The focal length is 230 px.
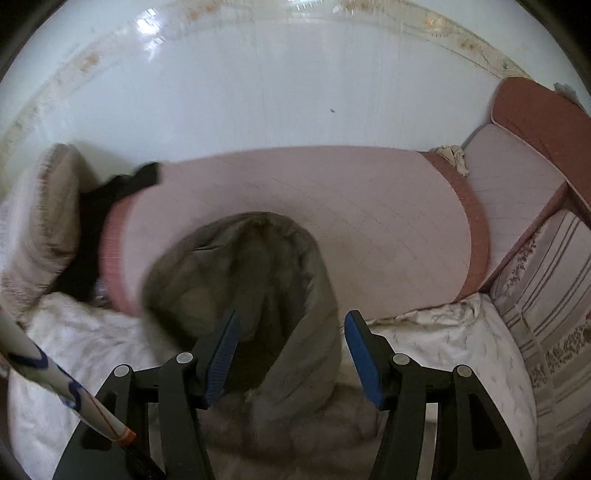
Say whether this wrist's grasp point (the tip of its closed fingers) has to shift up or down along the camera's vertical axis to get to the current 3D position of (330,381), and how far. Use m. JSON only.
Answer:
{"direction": "down", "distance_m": 0.134}

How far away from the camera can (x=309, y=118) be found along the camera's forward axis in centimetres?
42.7

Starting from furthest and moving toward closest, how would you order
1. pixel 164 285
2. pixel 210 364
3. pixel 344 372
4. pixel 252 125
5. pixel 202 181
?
pixel 252 125 → pixel 202 181 → pixel 344 372 → pixel 164 285 → pixel 210 364

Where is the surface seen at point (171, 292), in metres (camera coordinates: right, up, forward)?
(-0.145, -0.046, 0.243)

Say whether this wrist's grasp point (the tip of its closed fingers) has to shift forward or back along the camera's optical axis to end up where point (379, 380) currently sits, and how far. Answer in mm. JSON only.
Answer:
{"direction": "back", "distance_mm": 64}

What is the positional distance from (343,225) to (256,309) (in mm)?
171

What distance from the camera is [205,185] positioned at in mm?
359

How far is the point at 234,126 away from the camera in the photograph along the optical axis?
425mm

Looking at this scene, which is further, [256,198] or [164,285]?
[256,198]

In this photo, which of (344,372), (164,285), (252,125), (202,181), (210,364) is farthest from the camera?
(252,125)

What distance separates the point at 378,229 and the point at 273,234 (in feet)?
0.56

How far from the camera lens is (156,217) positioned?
0.32m

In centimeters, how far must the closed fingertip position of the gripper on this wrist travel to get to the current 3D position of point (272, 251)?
13.9

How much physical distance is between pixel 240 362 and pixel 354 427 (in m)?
0.19

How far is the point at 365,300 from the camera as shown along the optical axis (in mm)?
356

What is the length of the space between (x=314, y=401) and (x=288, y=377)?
0.06 metres

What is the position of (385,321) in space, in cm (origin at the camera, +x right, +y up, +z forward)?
(17.1, -12.2, 37.9)

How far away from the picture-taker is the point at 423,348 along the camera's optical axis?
33.6cm

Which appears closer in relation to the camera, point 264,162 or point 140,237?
point 140,237

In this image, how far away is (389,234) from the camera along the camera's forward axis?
32.8 centimetres

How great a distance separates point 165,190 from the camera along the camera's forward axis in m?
0.35

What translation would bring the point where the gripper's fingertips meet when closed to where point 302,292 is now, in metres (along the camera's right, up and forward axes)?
(0.010, -0.006, 0.121)

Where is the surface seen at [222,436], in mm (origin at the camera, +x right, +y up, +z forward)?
(-97, -252, 227)

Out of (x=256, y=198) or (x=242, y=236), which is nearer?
(x=242, y=236)

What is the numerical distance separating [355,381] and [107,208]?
23.00 inches

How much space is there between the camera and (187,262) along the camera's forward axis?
23.4cm

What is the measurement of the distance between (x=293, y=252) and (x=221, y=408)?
238 millimetres
